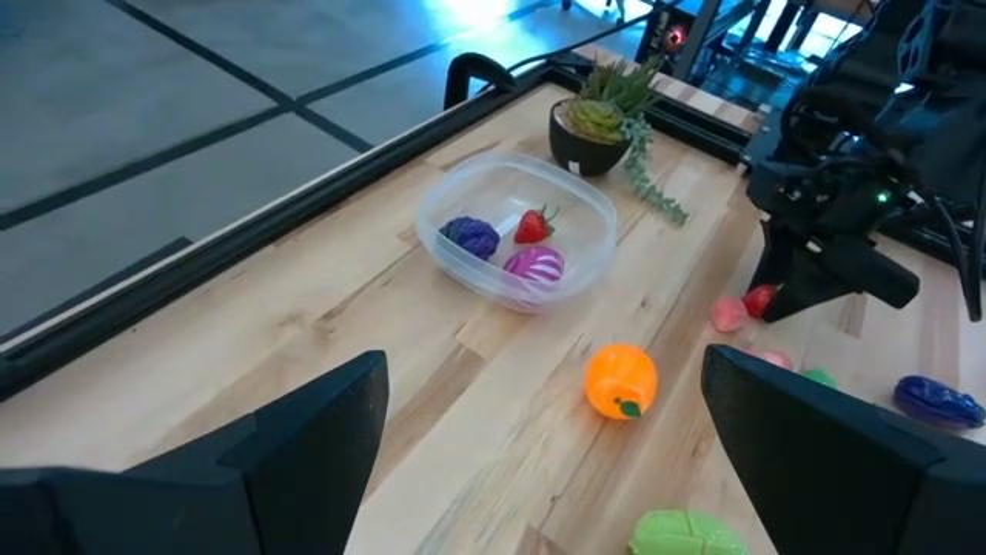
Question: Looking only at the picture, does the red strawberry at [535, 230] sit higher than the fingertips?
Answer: Yes.

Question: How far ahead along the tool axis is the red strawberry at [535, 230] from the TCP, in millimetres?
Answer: 366

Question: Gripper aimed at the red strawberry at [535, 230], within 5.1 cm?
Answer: No.

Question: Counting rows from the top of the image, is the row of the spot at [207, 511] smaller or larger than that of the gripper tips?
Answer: Larger.

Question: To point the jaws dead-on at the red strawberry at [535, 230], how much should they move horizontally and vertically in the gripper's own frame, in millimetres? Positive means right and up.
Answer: [24, -60]

